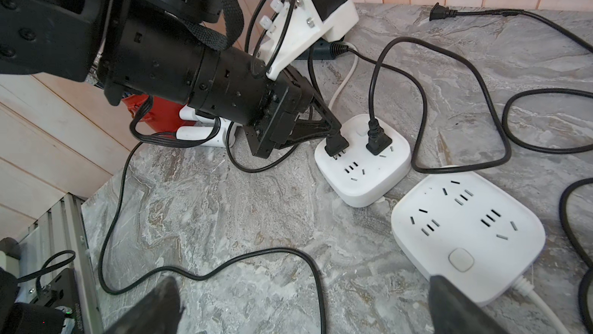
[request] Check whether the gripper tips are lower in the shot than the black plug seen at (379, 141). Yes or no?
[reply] yes
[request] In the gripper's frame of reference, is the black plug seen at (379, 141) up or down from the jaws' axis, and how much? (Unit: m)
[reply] 0.037 meters down
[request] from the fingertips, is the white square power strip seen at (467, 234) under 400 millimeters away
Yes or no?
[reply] yes
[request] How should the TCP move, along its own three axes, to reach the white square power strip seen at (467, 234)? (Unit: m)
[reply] 0.139 meters right / 0.072 meters down / 0.102 meters forward
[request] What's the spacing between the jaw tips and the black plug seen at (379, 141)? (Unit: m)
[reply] 0.221 meters
